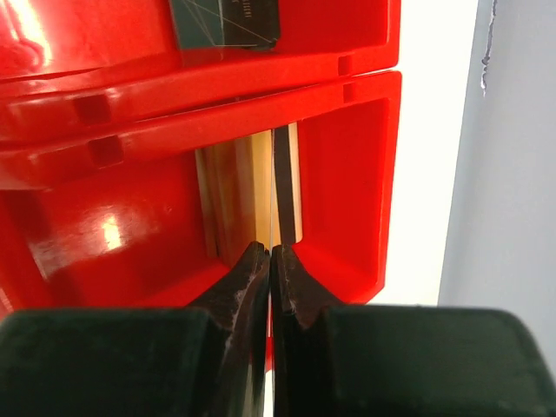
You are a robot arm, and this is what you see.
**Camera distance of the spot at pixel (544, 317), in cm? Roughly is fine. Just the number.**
39

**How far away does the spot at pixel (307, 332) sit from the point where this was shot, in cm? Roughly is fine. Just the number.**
4

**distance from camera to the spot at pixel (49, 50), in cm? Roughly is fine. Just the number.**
13

